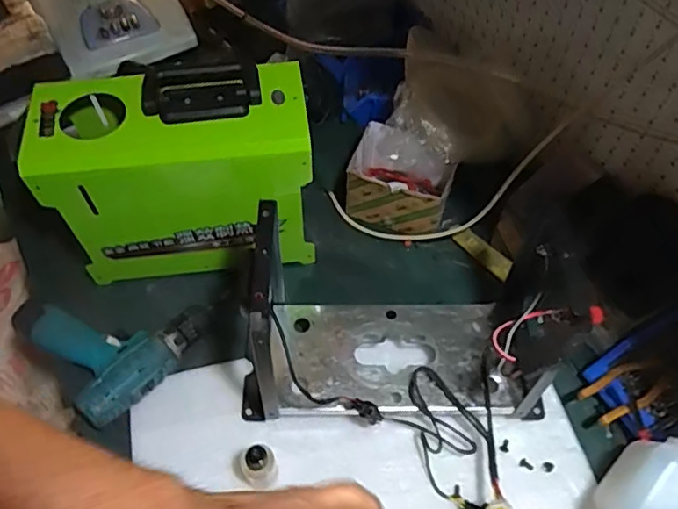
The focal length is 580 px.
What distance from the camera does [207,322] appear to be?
74.2cm

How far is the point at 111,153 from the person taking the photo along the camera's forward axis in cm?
60.8

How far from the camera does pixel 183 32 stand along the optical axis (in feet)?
3.32

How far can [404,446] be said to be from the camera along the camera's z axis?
2.188ft

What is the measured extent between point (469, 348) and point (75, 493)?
49.3 centimetres

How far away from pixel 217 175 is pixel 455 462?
0.42m

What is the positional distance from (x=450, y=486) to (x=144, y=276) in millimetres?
470

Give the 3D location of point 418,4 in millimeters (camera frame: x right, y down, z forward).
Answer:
(139, -436, 1009)

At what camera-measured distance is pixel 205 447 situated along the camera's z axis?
669mm

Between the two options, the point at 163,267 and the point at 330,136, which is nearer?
the point at 163,267

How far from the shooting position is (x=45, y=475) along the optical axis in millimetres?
321

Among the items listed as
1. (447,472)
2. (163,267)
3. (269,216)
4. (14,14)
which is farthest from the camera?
(14,14)

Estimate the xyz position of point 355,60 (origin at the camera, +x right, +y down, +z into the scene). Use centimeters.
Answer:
(2.6, -31.6, 94.3)

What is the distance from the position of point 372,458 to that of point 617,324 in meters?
0.33

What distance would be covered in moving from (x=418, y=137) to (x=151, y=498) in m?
0.58

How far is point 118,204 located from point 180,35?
47.8 centimetres

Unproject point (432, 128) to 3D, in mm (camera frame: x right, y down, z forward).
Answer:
(127, -171, 783)

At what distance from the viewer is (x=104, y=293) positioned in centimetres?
78.8

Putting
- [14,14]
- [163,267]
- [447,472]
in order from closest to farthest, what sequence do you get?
[447,472]
[163,267]
[14,14]

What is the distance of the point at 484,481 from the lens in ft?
2.15

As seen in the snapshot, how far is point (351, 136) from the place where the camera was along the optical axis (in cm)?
95.1

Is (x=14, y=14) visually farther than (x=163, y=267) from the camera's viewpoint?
Yes

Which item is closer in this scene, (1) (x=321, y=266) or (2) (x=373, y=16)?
(1) (x=321, y=266)
